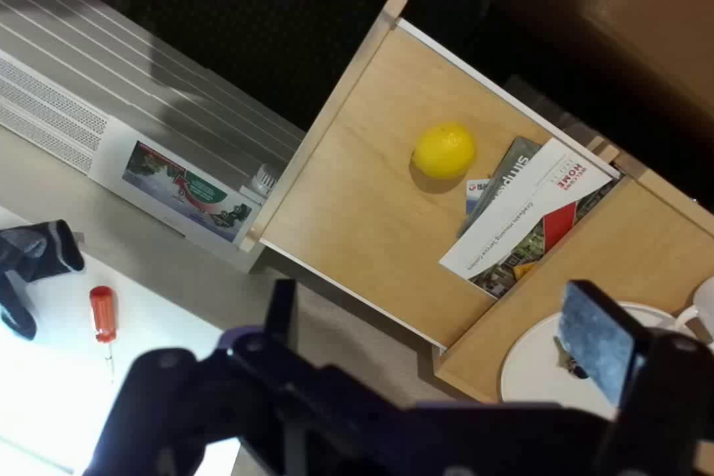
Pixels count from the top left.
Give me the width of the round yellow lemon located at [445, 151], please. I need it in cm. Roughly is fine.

7 cm

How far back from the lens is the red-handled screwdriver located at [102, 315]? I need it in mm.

657 mm

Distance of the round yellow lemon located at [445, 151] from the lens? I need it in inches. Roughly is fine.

22 in

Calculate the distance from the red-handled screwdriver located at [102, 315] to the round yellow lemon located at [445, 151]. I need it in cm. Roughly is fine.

50 cm

